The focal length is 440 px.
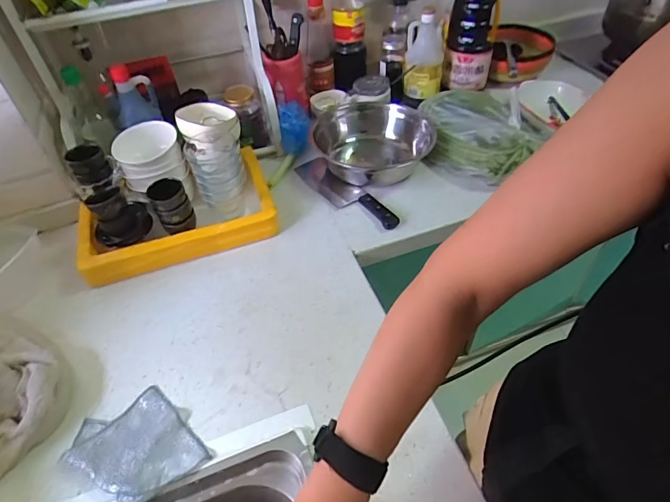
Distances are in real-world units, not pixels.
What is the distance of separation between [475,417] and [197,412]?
368 millimetres

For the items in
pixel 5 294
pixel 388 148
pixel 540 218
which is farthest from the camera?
pixel 388 148

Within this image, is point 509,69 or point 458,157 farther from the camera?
point 509,69

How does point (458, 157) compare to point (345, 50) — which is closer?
point (458, 157)

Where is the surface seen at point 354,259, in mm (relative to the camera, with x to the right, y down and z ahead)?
(34, 15, 775)

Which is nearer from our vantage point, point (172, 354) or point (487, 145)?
point (172, 354)

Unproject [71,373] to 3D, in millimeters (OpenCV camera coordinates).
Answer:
(-375, 175, 631)

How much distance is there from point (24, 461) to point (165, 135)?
546 millimetres

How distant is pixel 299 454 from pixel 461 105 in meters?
0.79

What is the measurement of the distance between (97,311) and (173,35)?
56.2 centimetres

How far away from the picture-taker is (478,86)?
1.11 metres

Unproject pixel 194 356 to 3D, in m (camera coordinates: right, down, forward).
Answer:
(-0.209, 0.157, 0.661)

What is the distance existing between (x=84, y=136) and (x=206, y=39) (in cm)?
36.8

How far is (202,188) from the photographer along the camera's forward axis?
0.73m

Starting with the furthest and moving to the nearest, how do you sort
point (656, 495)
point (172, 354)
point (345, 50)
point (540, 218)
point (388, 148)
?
point (345, 50), point (388, 148), point (172, 354), point (656, 495), point (540, 218)

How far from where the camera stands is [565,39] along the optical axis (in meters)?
1.22

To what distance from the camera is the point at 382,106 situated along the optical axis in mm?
1012

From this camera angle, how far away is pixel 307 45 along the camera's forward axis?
1.13m

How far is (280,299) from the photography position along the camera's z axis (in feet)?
2.37

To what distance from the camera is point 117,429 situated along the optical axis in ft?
1.90

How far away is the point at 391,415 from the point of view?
0.35 metres

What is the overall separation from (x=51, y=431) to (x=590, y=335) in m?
0.65

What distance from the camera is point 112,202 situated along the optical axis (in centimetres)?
74.1
